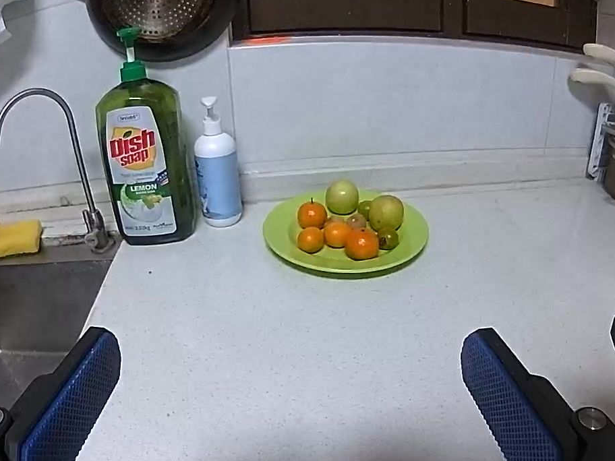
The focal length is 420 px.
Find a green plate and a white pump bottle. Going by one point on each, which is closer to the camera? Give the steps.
Green plate: pixel (414, 251), depth ≈ 49.4 cm
White pump bottle: pixel (218, 177), depth ≈ 56.9 cm
Compare the depths: 49.4 < 56.9
Closer: green plate
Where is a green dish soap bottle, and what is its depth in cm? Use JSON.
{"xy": [148, 167], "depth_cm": 51.4}
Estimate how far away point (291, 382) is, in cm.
34.8
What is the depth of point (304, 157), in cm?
67.3
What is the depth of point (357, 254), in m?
0.50
